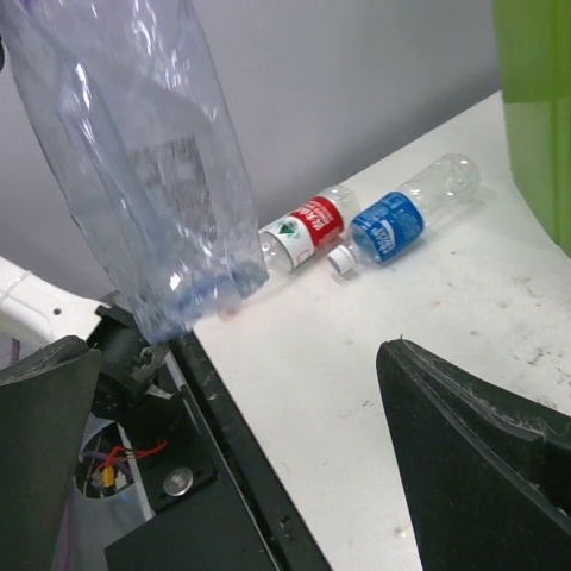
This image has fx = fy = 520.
1. State which way the bottle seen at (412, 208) must move sideways for it to be horizontally centred in the photo.
left
2. is a 4.5 inches opening between the fingers too small for the bottle?
No.
